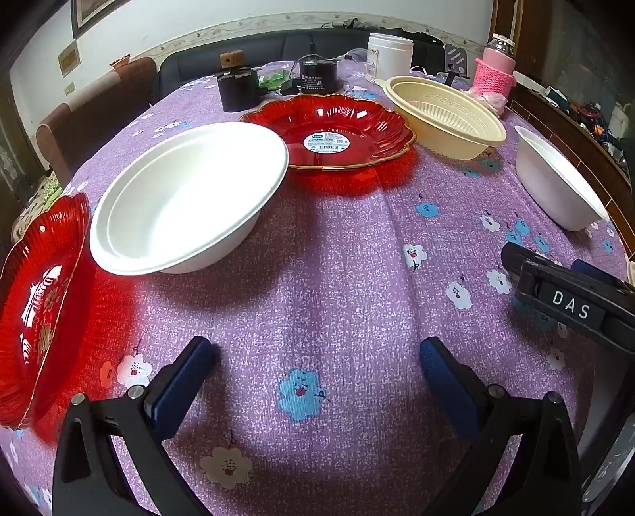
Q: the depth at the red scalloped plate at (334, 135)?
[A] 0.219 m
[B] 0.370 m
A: [A]
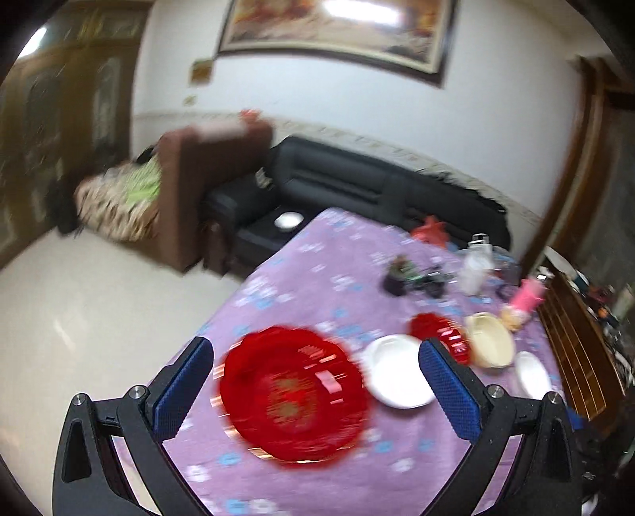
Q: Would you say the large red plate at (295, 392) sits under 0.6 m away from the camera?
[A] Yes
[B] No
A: [A]
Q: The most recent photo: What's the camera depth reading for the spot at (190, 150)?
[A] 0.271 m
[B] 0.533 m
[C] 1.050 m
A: [C]
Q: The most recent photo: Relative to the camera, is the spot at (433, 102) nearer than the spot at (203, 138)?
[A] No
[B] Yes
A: [A]
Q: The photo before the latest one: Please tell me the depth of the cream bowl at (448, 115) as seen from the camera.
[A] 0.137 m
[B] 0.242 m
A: [B]
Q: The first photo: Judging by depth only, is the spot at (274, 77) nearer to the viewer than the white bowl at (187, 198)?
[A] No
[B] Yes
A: [A]
